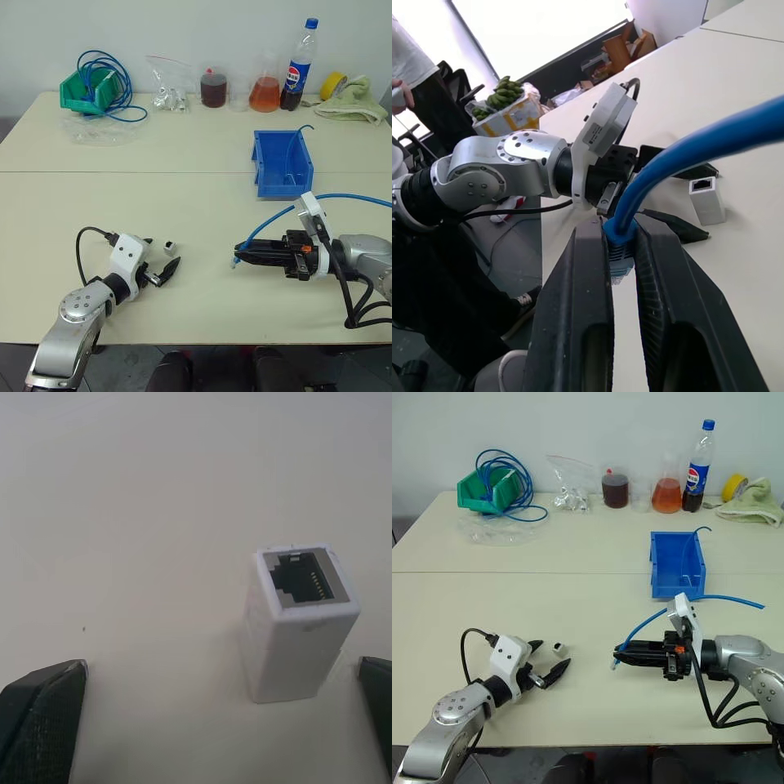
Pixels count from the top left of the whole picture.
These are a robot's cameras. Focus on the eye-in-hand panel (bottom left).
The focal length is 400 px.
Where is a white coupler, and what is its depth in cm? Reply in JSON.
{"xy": [297, 622], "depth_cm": 8.0}
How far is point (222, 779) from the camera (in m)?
0.092
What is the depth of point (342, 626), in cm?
8.3
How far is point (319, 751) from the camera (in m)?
0.097
